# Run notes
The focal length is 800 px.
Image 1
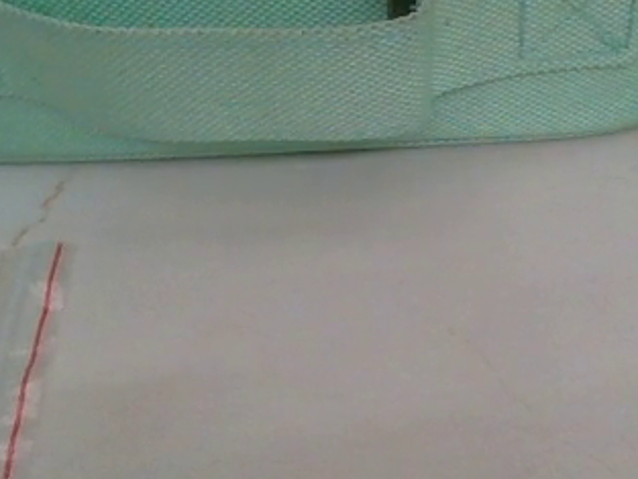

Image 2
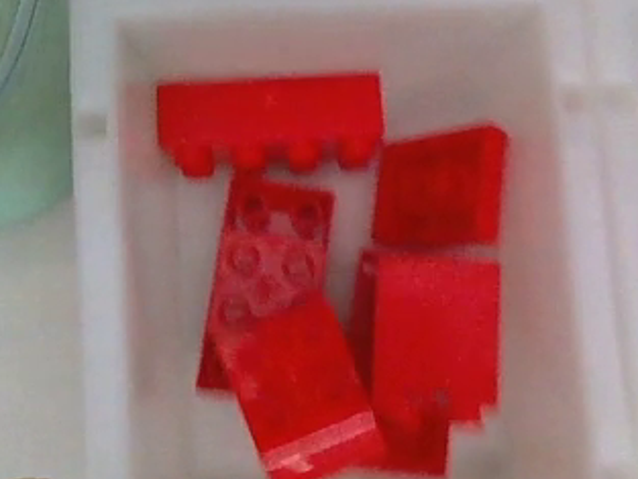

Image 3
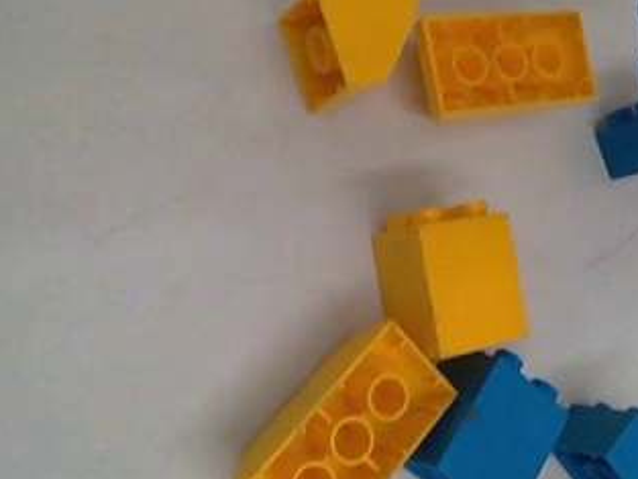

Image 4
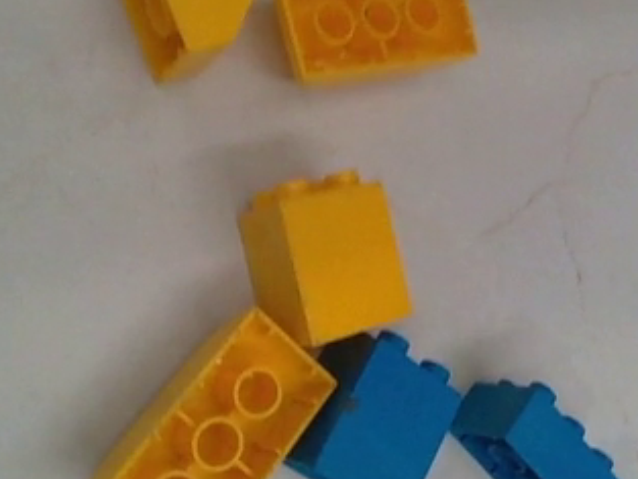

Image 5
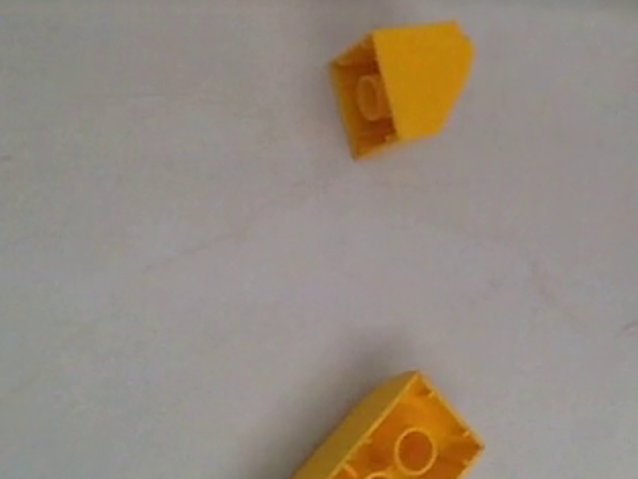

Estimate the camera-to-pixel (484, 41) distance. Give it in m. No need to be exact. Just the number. 0.27
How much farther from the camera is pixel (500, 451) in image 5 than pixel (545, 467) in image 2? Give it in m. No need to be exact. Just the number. 0.04
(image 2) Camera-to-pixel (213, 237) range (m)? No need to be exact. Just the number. 0.25
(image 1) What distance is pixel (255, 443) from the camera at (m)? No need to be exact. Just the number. 0.17
